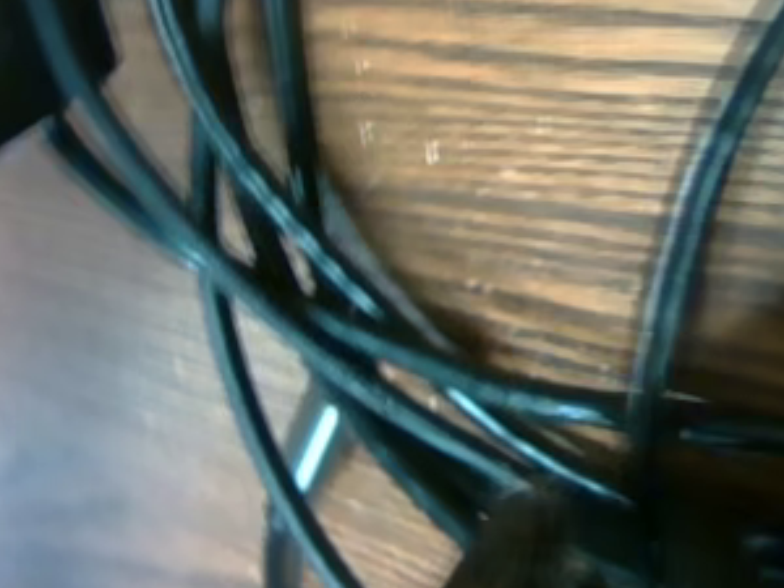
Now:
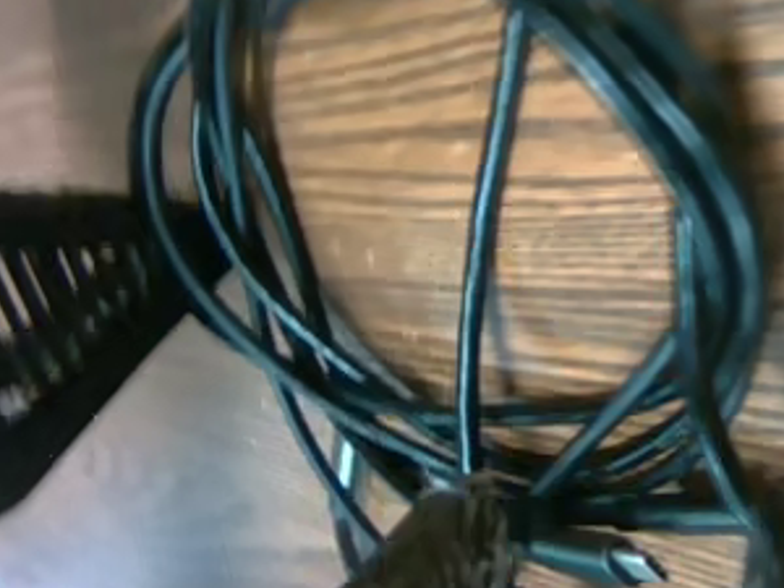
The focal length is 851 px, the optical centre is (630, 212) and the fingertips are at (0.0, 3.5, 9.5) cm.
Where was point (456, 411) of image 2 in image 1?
[561, 399]
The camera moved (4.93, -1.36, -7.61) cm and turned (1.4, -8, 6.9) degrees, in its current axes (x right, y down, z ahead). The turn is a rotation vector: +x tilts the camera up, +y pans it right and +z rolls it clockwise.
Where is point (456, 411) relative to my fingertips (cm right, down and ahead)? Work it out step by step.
In image 1: (561, 399)
Lens distortion: small
With the camera's turn undone = (561, 399) rotated by (-1.4, 8, -6.9) degrees = (704, 421)
Shift in x = 704 − 456 = 248 px
Pixels from centre = 704 − 630 = 74 px
Depth = (focal length × move right − pixels from centre × move ahead) / shift = (851 × 4.93 − 74 × (-7.61)) / 248 = (4195.43 − (-563.14)) / 248 = 4758.57 / 248 = 19.2 cm
Right of the camera = (x − centre x) × depth / focal length = (456 − 630) × 19.2 / 851 = -3.9 cm
Down from the camera = (y − centre y) × depth / focal length = (411 − 212) × 19.2 / 851 = 4.5 cm
Offset = (right, down, depth) − fingertips = (-3.9, 4.5, 19.2) − (0.0, 3.5, 9.5) = (-3.9, 1.0, 9.7) cm
Between the fingers? no
